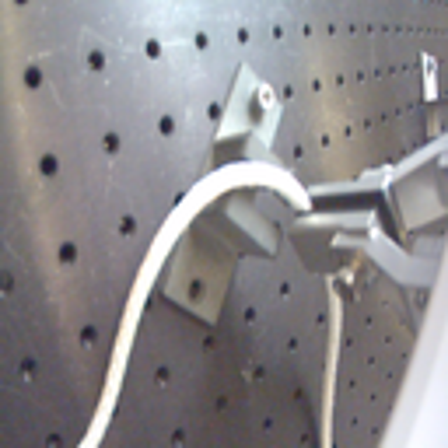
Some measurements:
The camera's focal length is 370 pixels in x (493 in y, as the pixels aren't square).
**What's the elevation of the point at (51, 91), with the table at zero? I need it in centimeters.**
about 0.0 cm

